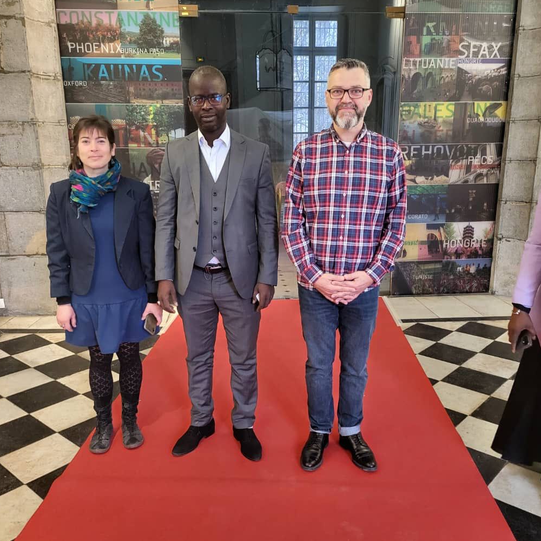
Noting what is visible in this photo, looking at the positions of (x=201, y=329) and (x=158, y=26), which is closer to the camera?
(x=201, y=329)

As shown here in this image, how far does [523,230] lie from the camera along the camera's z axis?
16.4 ft

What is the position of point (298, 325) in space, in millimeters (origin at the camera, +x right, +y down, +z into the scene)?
(250, 489, 4292)

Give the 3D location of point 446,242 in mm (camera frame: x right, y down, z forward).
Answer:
(1896, -306, 5264)

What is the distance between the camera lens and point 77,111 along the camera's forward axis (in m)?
4.69

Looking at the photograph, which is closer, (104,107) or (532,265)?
(532,265)

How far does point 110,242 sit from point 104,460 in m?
1.06

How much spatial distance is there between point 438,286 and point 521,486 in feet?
10.7

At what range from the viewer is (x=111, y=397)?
8.24ft

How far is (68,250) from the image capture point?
88.9 inches

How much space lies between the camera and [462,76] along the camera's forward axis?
16.1ft

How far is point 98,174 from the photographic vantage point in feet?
7.35

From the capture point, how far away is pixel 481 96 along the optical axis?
16.3ft

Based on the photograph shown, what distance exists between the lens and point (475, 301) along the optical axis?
510cm

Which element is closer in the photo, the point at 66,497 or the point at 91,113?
the point at 66,497

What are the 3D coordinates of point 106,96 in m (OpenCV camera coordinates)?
(-1.56, -1.65, 4.69)

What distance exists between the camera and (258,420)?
107 inches

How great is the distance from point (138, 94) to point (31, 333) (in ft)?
7.98

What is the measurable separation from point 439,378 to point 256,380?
1.56 metres

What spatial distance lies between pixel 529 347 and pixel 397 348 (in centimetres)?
158

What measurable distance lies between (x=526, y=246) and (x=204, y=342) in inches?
59.5
